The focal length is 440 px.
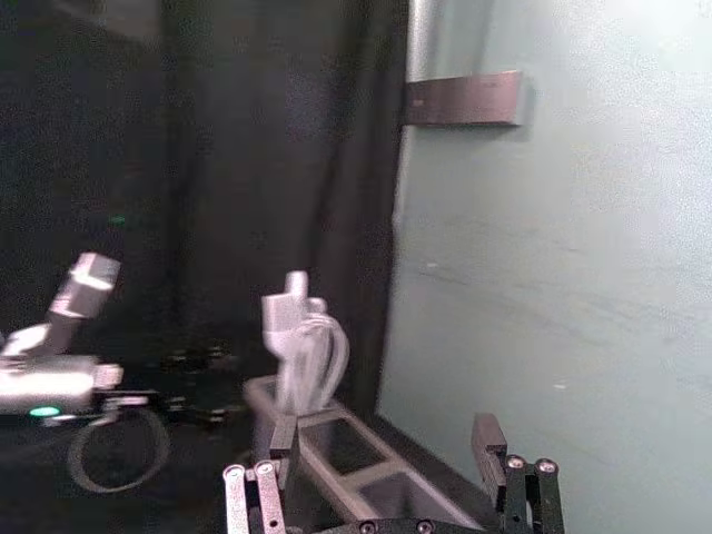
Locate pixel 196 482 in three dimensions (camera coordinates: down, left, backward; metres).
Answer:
(0.239, 0.177, -0.485)

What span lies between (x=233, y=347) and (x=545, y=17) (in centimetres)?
82.0

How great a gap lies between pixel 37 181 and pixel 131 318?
0.947 ft

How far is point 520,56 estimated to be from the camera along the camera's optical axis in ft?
2.566

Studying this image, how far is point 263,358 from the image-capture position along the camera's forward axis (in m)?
0.824

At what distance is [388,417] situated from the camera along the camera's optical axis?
3.607ft

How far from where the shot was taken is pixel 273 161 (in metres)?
0.901

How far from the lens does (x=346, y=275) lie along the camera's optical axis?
1.035 metres

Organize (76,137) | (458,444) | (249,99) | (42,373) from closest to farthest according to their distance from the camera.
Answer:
(42,373), (76,137), (249,99), (458,444)

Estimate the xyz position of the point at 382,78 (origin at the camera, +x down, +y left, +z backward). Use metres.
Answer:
(-0.407, -0.058, -0.937)

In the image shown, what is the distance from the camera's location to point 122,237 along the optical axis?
2.600ft

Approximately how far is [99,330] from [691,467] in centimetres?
99.7

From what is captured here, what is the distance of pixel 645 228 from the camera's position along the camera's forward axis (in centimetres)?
64.7

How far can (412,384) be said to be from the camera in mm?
1031

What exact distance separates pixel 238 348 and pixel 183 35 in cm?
57.5

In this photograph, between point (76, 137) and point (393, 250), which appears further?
point (393, 250)

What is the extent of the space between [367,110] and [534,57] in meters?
0.344

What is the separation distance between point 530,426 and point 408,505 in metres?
0.595

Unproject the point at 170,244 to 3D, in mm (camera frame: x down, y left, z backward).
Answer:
(-46, 357, -845)

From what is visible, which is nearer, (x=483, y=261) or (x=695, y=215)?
(x=695, y=215)

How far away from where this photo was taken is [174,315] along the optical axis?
0.892 m

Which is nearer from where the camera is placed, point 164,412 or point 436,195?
point 164,412

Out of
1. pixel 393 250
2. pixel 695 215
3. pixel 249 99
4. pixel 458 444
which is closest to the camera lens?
pixel 695 215
